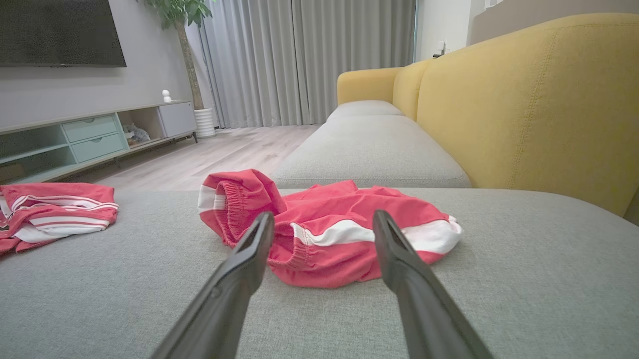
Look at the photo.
**Question:** how far pixel (204,209) from pixel (358,346)
A: 13.4 centimetres B: 41.2 centimetres C: 23.5 centimetres D: 7.7 centimetres
**Answer:** C: 23.5 centimetres

**Question:** Which is the more faraway one, pixel (204,209) or pixel (358,346)?
A: pixel (204,209) B: pixel (358,346)
**Answer:** A: pixel (204,209)

**Question:** Based on this photo, what's the distance between pixel (268,280) and pixel (298,84)?
A: 233.2 centimetres B: 1000.5 centimetres C: 615.8 centimetres D: 379.0 centimetres
**Answer:** D: 379.0 centimetres

**Question:** What's the distance from my viewpoint to pixel (268,280)?
A: 35.8 centimetres B: 25.3 centimetres
**Answer:** B: 25.3 centimetres

**Question:** What's the 3D distance pixel (347,161) to pixel (587,80)?
A: 32.5 centimetres B: 20.3 centimetres C: 52.1 centimetres
**Answer:** C: 52.1 centimetres

**Question:** Compare the depth of pixel (298,84) and pixel (347,161); which is closer to the camera?
A: pixel (347,161) B: pixel (298,84)
**Answer:** A: pixel (347,161)

**Question:** Does the gap between the lens and pixel (405,127) exceed 300 centimetres?
A: Yes B: No
**Answer:** B: No

**Question:** How far away does pixel (587,80) sit from the point where this was shot?
A: 43.9 centimetres B: 121.1 centimetres C: 26.4 centimetres D: 72.9 centimetres
**Answer:** A: 43.9 centimetres

